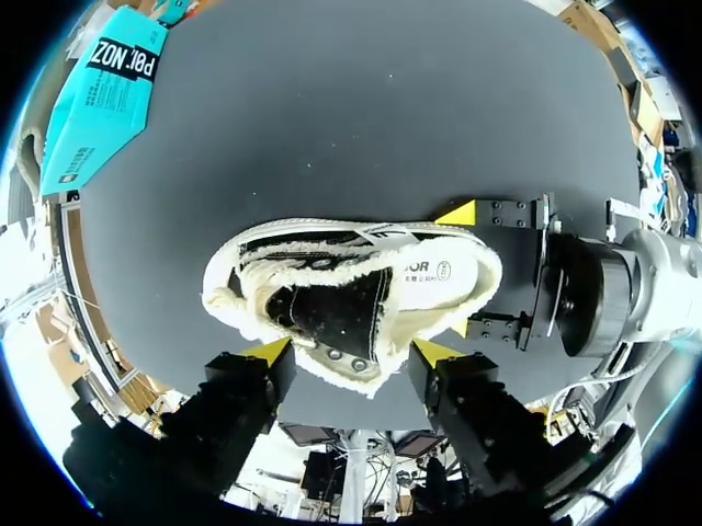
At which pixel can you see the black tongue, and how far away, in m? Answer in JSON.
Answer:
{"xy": [340, 312], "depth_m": 0.129}

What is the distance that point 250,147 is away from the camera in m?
0.193

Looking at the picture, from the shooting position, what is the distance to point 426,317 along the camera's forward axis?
0.177 metres

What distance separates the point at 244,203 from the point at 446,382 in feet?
0.726

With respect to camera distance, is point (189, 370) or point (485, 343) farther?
point (189, 370)

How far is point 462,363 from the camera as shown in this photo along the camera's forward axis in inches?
2.82

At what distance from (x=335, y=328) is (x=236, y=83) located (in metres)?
0.262

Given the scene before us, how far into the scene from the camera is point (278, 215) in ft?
0.682

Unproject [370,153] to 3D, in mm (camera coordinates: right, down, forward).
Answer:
(15, -90, 188)

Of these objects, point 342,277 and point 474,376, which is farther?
point 342,277

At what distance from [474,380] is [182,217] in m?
0.301

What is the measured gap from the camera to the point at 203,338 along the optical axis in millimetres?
258

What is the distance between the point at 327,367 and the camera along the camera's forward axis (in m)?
0.133

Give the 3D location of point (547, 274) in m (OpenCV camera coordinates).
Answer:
(0.145, 0.013, 0.127)

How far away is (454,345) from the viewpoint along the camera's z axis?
22.7cm

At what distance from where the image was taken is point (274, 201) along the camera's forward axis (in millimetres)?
205

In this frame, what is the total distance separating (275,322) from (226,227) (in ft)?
0.431

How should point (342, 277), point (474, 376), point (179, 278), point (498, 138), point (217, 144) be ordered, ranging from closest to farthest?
point (474, 376), point (342, 277), point (498, 138), point (217, 144), point (179, 278)
